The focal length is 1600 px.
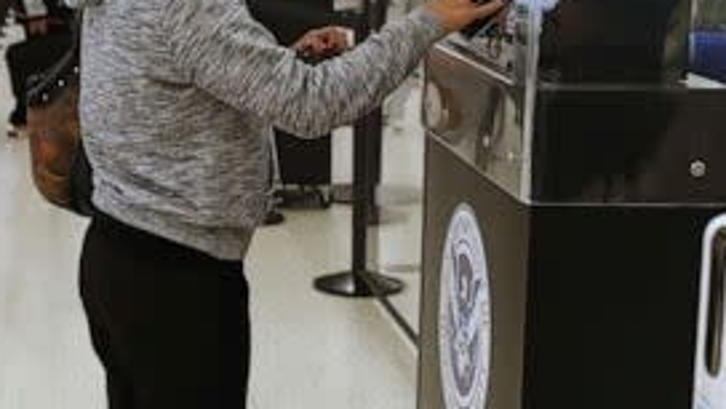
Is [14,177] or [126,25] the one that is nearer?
[126,25]

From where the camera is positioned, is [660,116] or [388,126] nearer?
[660,116]

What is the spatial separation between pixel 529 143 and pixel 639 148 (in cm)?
15

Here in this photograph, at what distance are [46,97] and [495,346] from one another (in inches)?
39.2

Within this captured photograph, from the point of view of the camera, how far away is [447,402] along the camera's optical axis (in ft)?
8.36

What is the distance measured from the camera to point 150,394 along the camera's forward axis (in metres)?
2.38

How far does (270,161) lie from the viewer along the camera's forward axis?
7.98 ft

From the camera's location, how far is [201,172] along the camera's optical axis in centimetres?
228

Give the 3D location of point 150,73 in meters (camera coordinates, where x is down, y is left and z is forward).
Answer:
(-0.18, 0.30, 2.23)

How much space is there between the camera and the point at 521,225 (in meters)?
2.10

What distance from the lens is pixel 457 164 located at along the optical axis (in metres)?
2.47

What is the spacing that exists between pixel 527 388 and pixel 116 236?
25.9 inches

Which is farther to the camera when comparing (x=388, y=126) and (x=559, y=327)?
(x=388, y=126)

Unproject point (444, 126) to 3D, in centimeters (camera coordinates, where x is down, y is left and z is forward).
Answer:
(-12, -13, 249)

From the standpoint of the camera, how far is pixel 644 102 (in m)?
2.06

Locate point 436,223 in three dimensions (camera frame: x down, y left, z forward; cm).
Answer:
(3, -12, 264)

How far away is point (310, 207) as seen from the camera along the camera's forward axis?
271 inches

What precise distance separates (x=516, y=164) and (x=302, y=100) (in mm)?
303

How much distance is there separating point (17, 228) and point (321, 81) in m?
4.43

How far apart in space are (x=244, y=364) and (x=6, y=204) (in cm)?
463

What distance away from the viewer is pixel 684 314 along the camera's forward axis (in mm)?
2172
